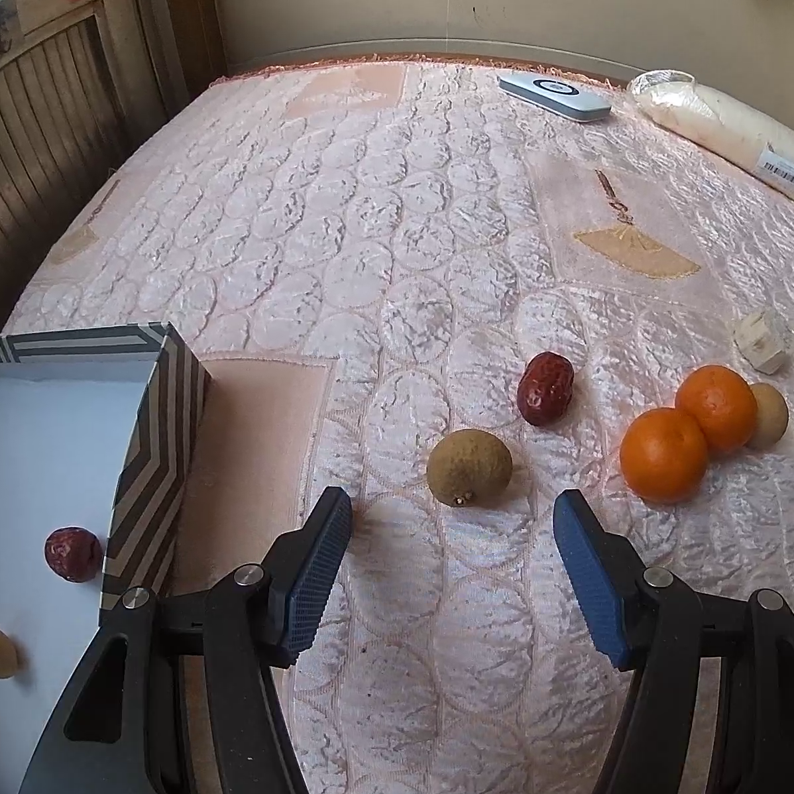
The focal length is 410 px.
Depth to the white chunk located at x=759, y=336, please.
(a) 22.9 cm
(b) 10.3 cm
(c) 6.9 cm
(d) 15.3 cm
=> d
Let me know whether the red date located at x=546, y=387 exceeds 4 cm in width.
(a) No
(b) Yes
=> a
The white chunk located at x=759, y=336 from the red date located at x=546, y=387, distance?
(a) 12.1 cm
(b) 5.4 cm
(c) 3.6 cm
(d) 8.1 cm
=> a
